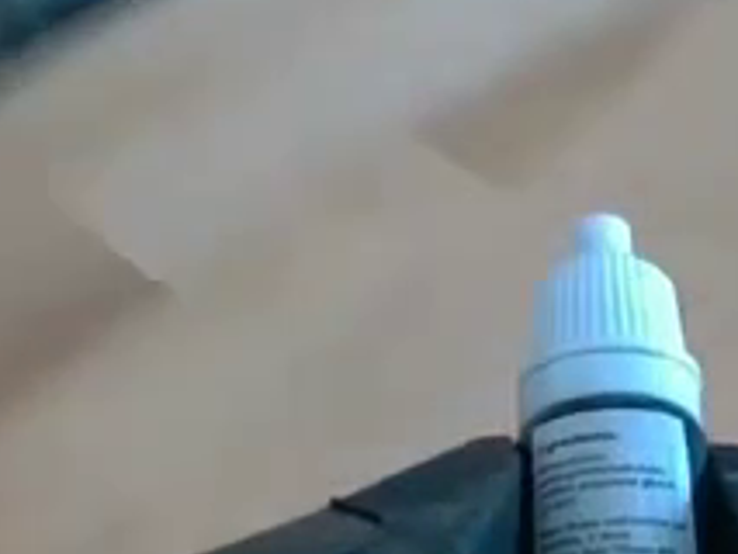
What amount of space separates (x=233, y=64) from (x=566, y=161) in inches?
3.76

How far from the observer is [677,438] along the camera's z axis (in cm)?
10.2

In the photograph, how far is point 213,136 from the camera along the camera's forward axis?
0.939 feet

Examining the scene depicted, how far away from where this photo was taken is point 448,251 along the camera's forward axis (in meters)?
0.250

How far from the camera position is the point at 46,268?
0.860 ft

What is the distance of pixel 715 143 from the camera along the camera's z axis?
0.262m

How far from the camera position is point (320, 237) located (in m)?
0.258

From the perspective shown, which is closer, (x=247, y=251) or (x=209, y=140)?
(x=247, y=251)

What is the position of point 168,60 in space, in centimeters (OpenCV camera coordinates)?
(-5.2, -5.8, 30.9)

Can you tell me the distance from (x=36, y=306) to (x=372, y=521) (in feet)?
0.602

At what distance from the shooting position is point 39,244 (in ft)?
0.878

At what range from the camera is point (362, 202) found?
0.864 feet

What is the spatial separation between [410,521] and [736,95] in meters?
0.217

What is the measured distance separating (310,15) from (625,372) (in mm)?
227

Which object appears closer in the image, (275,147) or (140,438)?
(140,438)

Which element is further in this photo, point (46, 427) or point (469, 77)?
point (469, 77)

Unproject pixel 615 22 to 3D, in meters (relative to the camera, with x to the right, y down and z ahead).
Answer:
(0.067, -0.068, 0.297)

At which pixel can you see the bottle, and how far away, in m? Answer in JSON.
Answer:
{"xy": [611, 496], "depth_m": 0.096}
